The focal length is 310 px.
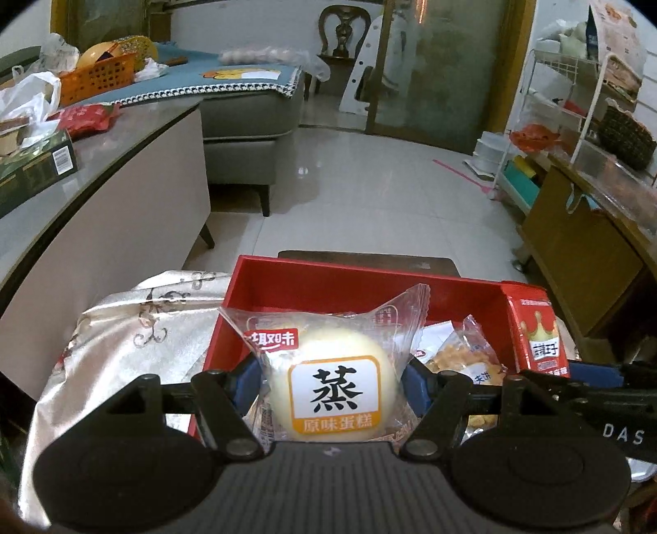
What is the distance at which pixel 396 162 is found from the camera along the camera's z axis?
1332 mm

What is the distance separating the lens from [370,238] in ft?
2.929

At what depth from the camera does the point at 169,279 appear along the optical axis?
31.5 cm

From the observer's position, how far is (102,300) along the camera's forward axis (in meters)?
0.268

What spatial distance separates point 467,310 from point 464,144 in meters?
1.683

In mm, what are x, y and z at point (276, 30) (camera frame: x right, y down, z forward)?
(-486, -2283, 1995)

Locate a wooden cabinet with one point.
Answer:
(583,247)

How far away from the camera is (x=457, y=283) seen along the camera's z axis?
0.288m

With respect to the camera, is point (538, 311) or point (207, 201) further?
point (207, 201)

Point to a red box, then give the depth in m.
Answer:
[353, 284], 0.291 m

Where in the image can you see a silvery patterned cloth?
(123,329)

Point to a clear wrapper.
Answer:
(329, 382)

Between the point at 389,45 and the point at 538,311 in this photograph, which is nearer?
the point at 538,311

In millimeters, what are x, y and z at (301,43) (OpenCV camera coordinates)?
(-264, -2153, 2090)

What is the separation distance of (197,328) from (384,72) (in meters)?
1.741

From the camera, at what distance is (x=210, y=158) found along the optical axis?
0.704m

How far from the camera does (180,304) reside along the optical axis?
11.62 inches

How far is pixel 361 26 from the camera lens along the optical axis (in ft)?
6.386

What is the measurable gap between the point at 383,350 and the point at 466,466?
0.236ft

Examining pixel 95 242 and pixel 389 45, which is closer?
pixel 95 242

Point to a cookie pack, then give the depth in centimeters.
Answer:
[468,362], 22.9 centimeters

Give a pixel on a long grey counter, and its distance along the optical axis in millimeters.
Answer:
(103,164), 279 millimeters

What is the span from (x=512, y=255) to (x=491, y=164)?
2.239 ft
